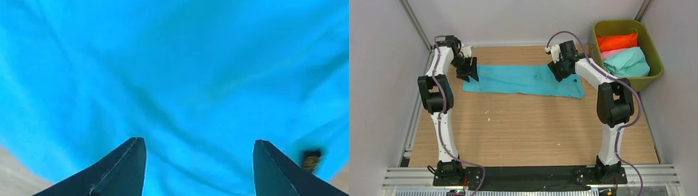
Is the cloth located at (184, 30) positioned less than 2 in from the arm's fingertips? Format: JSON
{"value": false}
